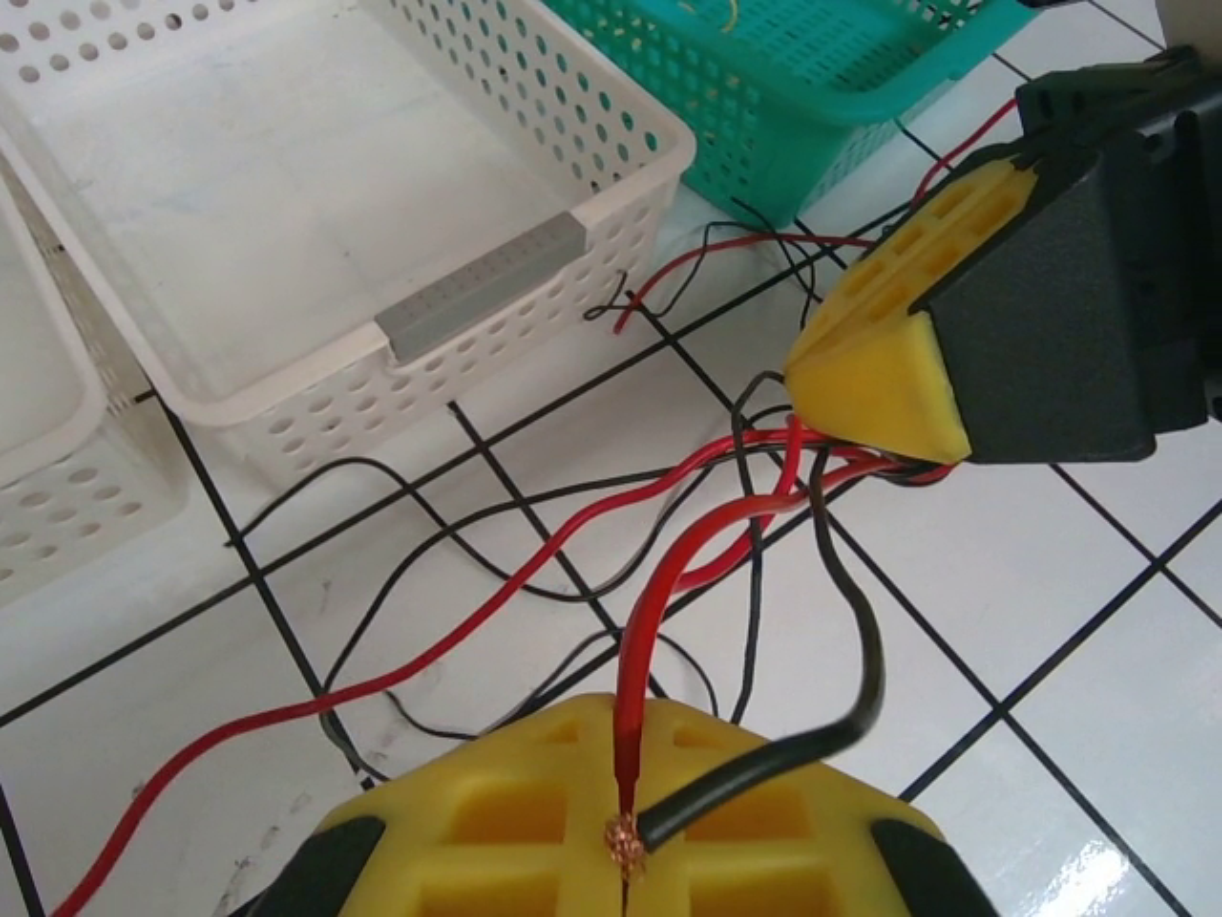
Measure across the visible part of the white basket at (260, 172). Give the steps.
Real span ~ 20.8 cm
Edges: (65, 240), (652, 240)
Apparent span = 652 - 65 = 587 px
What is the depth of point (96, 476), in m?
0.239
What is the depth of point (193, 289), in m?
0.338
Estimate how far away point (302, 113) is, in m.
0.394
